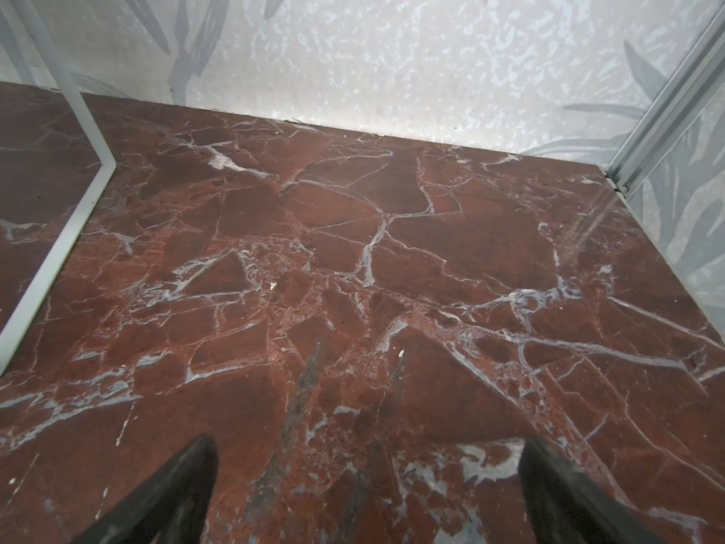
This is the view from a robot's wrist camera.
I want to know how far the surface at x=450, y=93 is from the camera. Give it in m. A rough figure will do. The camera is 0.38 m from the surface at x=450, y=93.
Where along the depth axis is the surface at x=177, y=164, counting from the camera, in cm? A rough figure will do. Looks like 31 cm.
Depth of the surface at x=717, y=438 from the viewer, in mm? Somewhere near 185 mm.
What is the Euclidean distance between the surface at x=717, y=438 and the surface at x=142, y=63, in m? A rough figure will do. My estimate is 0.63 m.
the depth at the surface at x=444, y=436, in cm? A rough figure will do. It's 17 cm away.
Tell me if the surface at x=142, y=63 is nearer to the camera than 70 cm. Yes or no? Yes.
